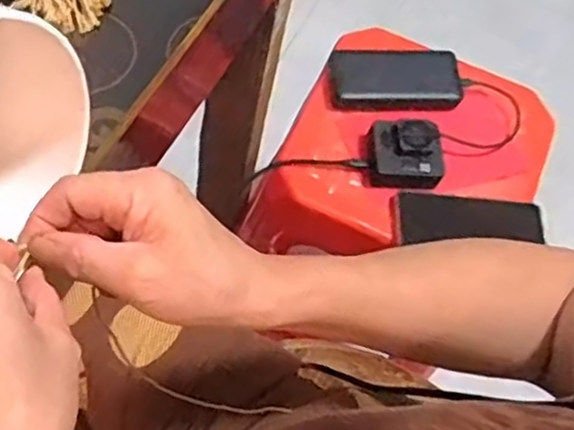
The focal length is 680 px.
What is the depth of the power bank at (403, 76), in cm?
81.6
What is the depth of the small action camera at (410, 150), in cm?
77.8
